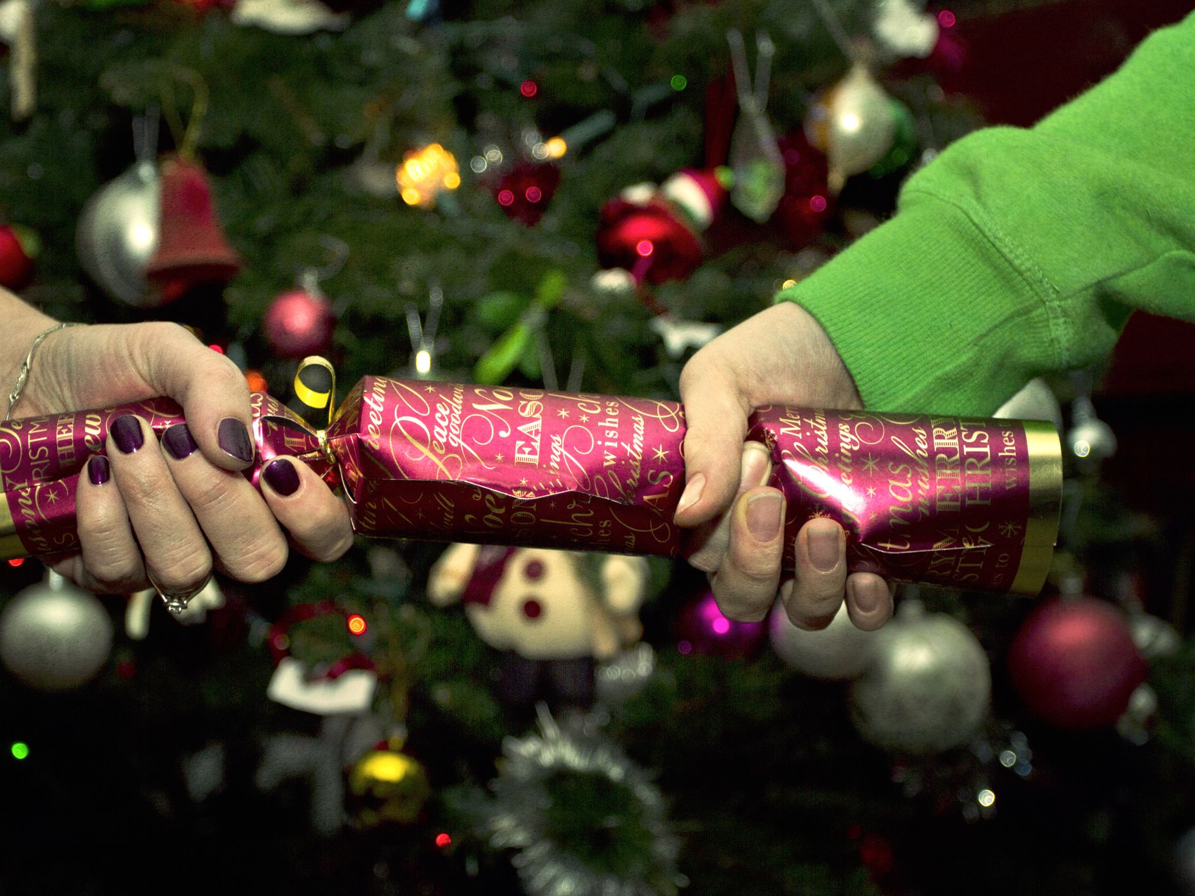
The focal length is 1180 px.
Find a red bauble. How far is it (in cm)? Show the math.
Pixel: (1076, 663)
Endpoints: (1036, 610), (1117, 719)
Size in pixels = sqrt((1117 - 1036)**2 + (719 - 610)**2) = 136 px
Real size ~ 5.9 cm
Depth = focal length * real size / size in pixels = 1180 * 5.9 / 136 = 51.2 cm
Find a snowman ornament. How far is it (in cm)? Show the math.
Pixel: (546, 612)
Endpoints: (430, 577), (634, 643)
Size in pixels = sqrt((634 - 430)**2 + (643 - 577)**2) = 214 px
Real size ~ 8.5 cm
Depth = focal length * real size / size in pixels = 1180 * 8.5 / 214 = 46.9 cm
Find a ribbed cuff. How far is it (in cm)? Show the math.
Pixel: (930, 313)
Endpoints: (826, 264), (1040, 365)
Size in pixels = sqrt((1040 - 826)**2 + (365 - 264)**2) = 237 px
Real size ~ 7.2 cm
Depth = focal length * real size / size in pixels = 1180 * 7.2 / 237 = 35.8 cm
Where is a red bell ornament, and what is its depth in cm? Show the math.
Pixel: (189, 232)
Endpoints: (179, 158), (194, 284)
Size in pixels = sqrt((194 - 179)**2 + (284 - 158)**2) = 127 px
Real size ~ 5.3 cm
Depth = focal length * real size / size in pixels = 1180 * 5.3 / 127 = 49.2 cm
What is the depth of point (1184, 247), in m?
0.35
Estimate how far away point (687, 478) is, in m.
0.32
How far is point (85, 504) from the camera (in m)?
0.33
